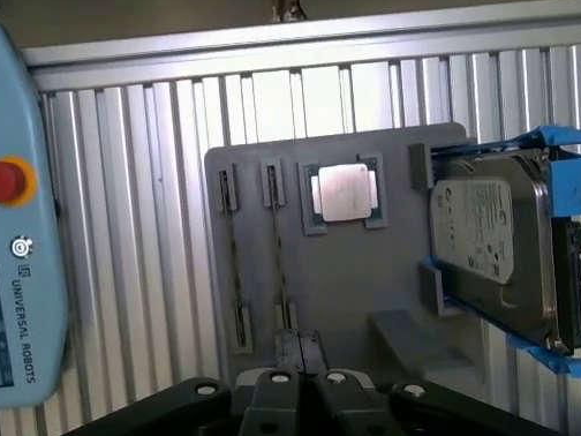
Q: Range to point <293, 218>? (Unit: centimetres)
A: 36.3 centimetres
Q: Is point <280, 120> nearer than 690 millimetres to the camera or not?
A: Yes
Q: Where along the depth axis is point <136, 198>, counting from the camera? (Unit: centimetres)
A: 36.7 centimetres
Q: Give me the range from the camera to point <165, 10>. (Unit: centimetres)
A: 116.1 centimetres
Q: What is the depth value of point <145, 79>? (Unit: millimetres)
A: 357 millimetres
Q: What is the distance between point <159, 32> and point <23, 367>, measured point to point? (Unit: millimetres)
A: 1042 millimetres
